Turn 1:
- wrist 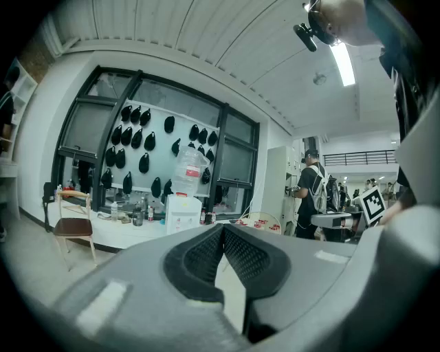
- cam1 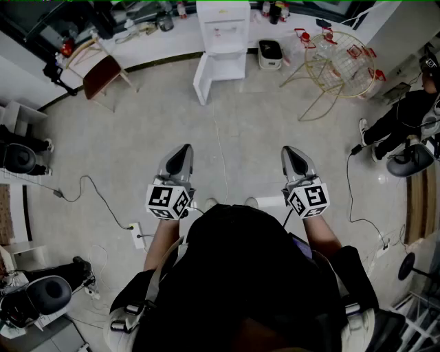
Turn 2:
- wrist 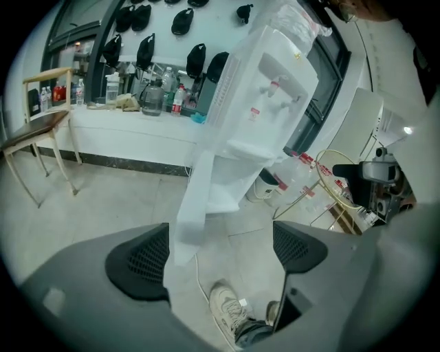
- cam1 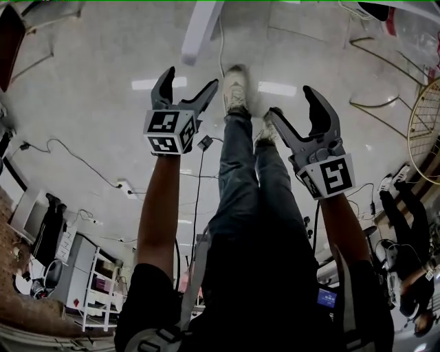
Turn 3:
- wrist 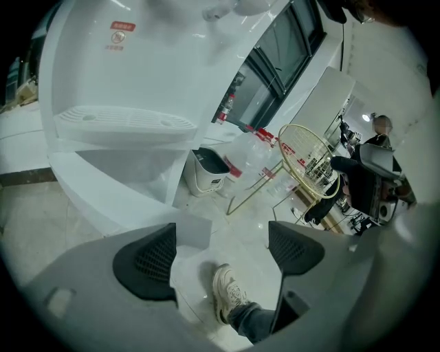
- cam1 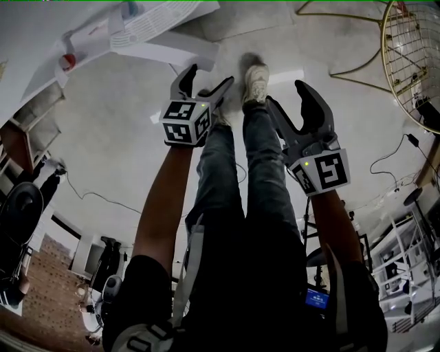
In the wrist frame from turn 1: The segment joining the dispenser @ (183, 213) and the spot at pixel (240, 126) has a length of 197cm.
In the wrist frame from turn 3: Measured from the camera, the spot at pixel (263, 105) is 124cm away.
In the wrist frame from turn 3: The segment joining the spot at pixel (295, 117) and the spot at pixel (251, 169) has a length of 112cm.
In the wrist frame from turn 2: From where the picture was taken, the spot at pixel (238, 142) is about 35cm away.
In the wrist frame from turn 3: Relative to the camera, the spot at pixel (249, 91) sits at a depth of 96cm.
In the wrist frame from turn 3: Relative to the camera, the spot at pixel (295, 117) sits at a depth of 105cm.
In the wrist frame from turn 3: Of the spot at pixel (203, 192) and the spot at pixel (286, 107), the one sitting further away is the spot at pixel (286, 107).
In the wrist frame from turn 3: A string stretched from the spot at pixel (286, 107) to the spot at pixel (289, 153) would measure 75cm.
